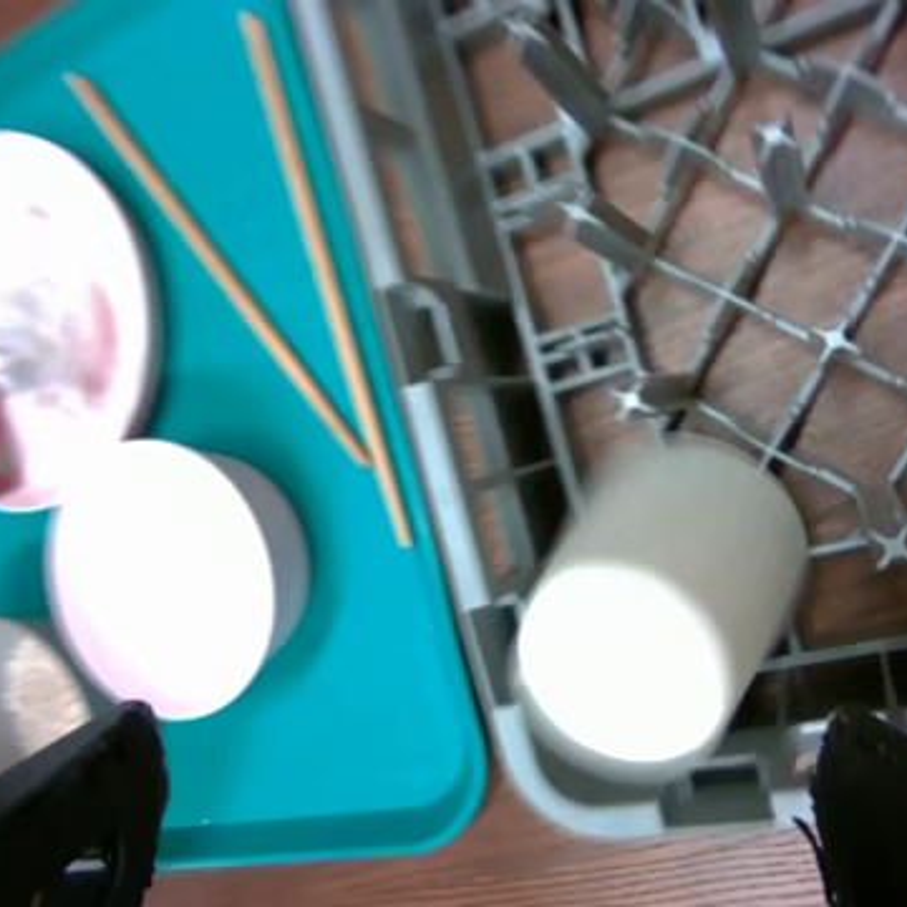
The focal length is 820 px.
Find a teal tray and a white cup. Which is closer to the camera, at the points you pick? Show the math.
Teal tray: pixel (333, 769), depth ~ 37.8 cm
White cup: pixel (663, 595), depth ~ 20.0 cm
Depths: 20.0 < 37.8
Answer: white cup
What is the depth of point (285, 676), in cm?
38.3
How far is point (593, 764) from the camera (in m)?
0.234
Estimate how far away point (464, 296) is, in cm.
26.7
